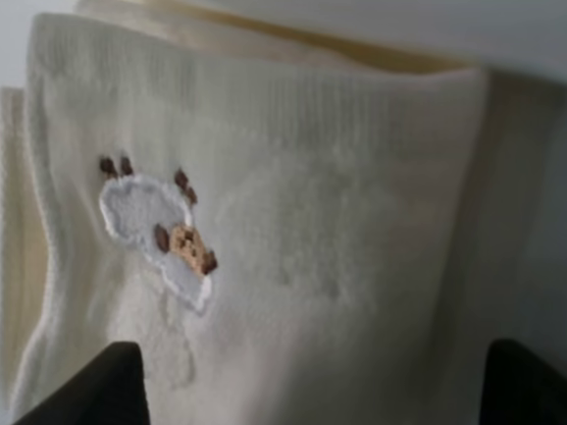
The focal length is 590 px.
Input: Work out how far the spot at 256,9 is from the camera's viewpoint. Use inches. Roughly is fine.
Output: Approx. 5 inches
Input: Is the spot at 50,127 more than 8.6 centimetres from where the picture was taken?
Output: Yes
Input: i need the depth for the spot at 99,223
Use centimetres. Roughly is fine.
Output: Approx. 15 centimetres
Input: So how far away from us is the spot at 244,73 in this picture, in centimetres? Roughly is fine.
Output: Approx. 11 centimetres
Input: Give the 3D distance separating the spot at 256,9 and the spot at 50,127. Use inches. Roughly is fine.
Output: Approx. 2 inches
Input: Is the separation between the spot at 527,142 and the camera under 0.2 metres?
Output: Yes
